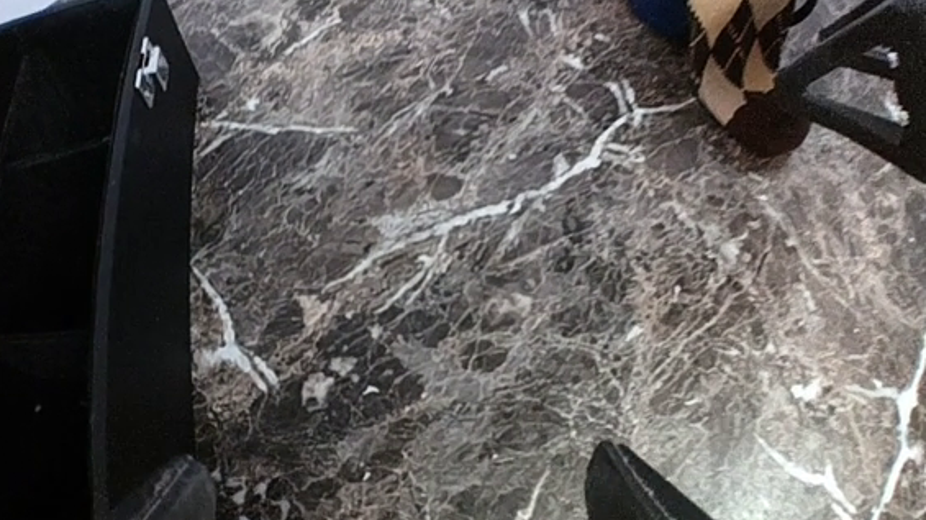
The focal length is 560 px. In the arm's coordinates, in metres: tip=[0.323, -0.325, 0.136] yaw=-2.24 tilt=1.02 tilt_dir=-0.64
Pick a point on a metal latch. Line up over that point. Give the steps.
Metal latch: pixel (151, 69)
Where the gripper would land: (414, 504)
Offset right in the picture ≈ -0.104 m
Offset up in the picture ≈ 0.159 m
Picture right, in the arm's axes = (cos(yaw), sin(yaw)) = (cos(-2.24), sin(-2.24)) = (-0.620, -0.784)
Picture up, in the arm's axes = (-sin(yaw), cos(yaw)) = (0.784, -0.620)
Move = offset right · picture right + offset up · picture up = -0.104 · (-0.620, -0.784) + 0.159 · (0.784, -0.620) = (0.189, -0.017) m
New position = tip + move = (0.323, -0.325) + (0.189, -0.017) = (0.512, -0.342) m
Length of the move = √(0.189² + (-0.017)²) = 0.190 m
Already lined up (within 0.02 m)? 0.190 ≥ 0.02, so no
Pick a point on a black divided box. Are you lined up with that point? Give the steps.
Black divided box: pixel (35, 141)
Where the gripper would land: (414, 504)
Offset right in the picture ≈ -0.190 m
Offset up in the picture ≈ 0.157 m
Picture right, in the arm's axes = (cos(yaw), sin(yaw)) = (cos(-2.24), sin(-2.24)) = (-0.620, -0.784)
Picture up, in the arm's axes = (-sin(yaw), cos(yaw)) = (0.784, -0.620)
Move = offset right · picture right + offset up · picture up = -0.190 · (-0.620, -0.784) + 0.157 · (0.784, -0.620) = (0.241, 0.052) m
New position = tip + move = (0.323, -0.325) + (0.241, 0.052) = (0.564, -0.273) m
Length of the move = √(0.241² + 0.052²) = 0.247 m
Lined up (within 0.02 m)? 0.247 ≥ 0.02, so no
